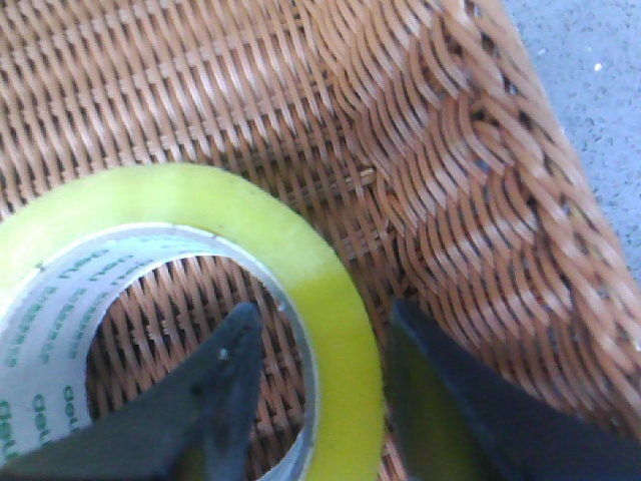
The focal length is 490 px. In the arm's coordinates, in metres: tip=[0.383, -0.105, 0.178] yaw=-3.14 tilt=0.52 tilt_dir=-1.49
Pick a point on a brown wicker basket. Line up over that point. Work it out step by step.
Brown wicker basket: at (397, 119)
Going straight down, the gripper lands at: (319, 360)
Gap right in the image ≈ 0.022 m
Gap up in the image ≈ 0.071 m
Image right, in the arm's axes = (cos(yaw), sin(yaw)) = (cos(-3.14), sin(-3.14)) = (-1.000, -0.002)
Image up, in the arm's axes = (-sin(yaw), cos(yaw)) = (0.002, -1.000)
Move = gap right × image right + gap up × image up = 0.022 × (-1.000, -0.002) + 0.071 × (0.002, -1.000) = (-0.022, -0.071) m
New position = tip + move = (0.383, -0.105) + (-0.022, -0.071) = (0.361, -0.176) m
Length of the move = √((-0.022)² + (-0.071)²) = 0.074 m
Lined up before moving (within 0.02 m)? 0.074 ≥ 0.02, so no
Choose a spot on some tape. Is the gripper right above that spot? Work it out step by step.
Tape: at (85, 239)
Going straight down, the gripper lands at: (319, 360)
Gap right in the image ≈ -0.056 m
Gap up in the image ≈ 0.026 m
Image right, in the arm's axes = (cos(yaw), sin(yaw)) = (cos(-3.14), sin(-3.14)) = (-1.000, -0.002)
Image up, in the arm's axes = (-sin(yaw), cos(yaw)) = (0.002, -1.000)
Move = gap right × image right + gap up × image up = -0.056 × (-1.000, -0.002) + 0.026 × (0.002, -1.000) = (0.056, -0.026) m
New position = tip + move = (0.383, -0.105) + (0.056, -0.026) = (0.439, -0.131) m
Length of the move = √(0.056² + (-0.026)²) = 0.062 m
Lined up (within 0.02 m)? 0.062 ≥ 0.02, so no
